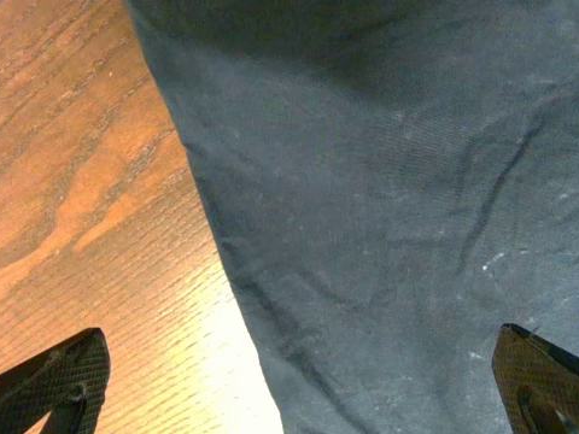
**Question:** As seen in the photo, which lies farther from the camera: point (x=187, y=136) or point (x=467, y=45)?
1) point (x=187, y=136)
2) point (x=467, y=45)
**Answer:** 1

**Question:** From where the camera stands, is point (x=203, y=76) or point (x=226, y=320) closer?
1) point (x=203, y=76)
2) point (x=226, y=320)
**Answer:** 1

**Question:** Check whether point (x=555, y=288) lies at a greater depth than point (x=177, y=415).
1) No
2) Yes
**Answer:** 1

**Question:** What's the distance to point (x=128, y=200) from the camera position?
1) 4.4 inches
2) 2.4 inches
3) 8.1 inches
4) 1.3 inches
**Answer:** 3

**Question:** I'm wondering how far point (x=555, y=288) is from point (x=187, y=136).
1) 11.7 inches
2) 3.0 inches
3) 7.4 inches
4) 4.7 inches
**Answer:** 3

